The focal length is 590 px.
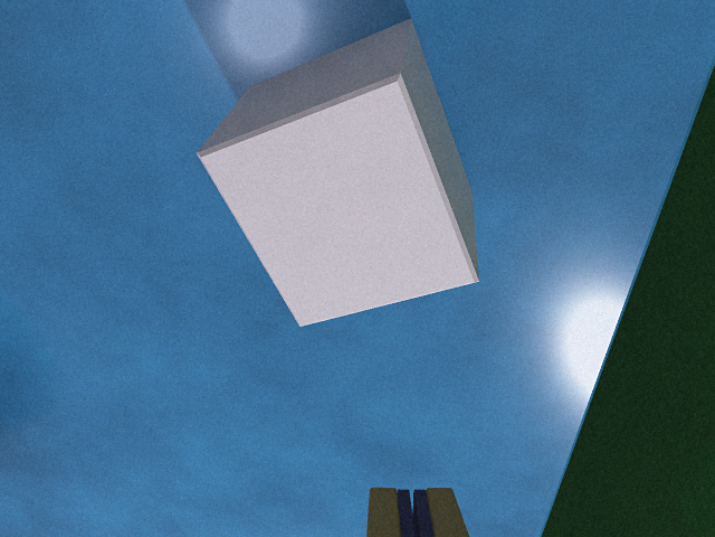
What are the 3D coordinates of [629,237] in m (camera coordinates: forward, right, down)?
(0.233, 0.105, -0.012)

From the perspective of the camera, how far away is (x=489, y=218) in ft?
0.773

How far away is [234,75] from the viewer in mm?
214

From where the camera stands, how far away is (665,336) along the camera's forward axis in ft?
1.625

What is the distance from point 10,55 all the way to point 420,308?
0.629 ft

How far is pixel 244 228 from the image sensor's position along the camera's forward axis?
0.179 m

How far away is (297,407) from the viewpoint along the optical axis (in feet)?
1.032

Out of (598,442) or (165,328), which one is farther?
(598,442)

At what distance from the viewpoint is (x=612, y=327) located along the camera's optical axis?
25.9 centimetres

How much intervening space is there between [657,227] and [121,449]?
0.466m

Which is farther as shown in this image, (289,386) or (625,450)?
(625,450)

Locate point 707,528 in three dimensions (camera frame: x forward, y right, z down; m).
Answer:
(0.405, 0.234, 0.174)

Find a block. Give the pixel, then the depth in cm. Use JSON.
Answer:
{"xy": [349, 179], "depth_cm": 16.6}

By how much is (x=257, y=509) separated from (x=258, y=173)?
0.908 feet

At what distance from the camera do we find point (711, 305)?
16.79 inches

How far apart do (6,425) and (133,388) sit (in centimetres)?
10.3

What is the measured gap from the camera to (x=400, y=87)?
14.9cm
